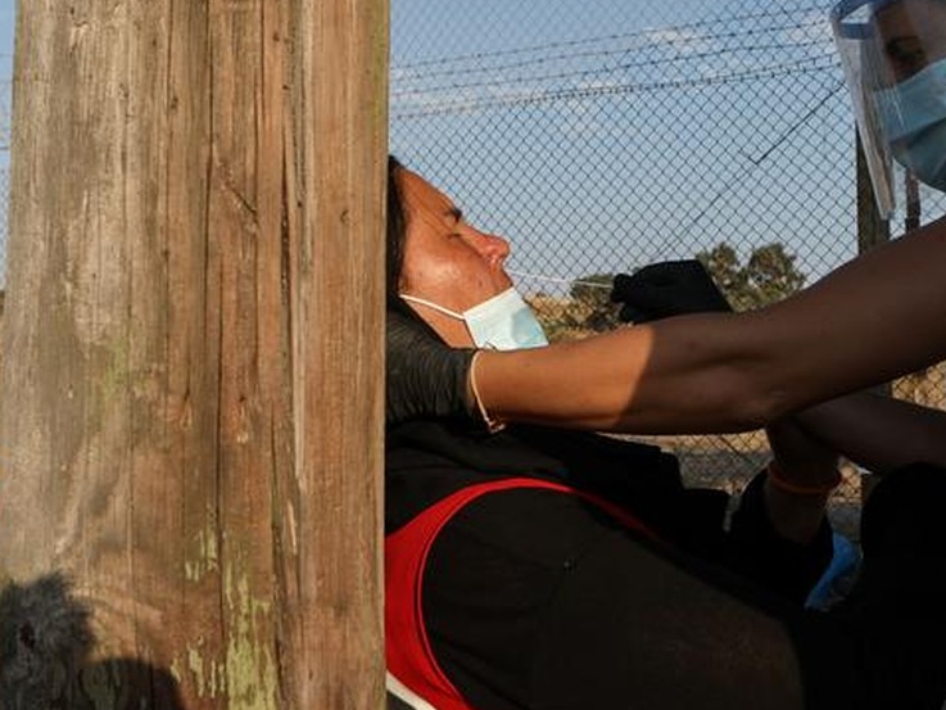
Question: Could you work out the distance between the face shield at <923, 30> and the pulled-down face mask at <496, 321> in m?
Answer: 0.52 m

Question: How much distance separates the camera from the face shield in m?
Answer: 1.90 m

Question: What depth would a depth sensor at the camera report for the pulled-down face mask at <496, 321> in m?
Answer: 2.15 m

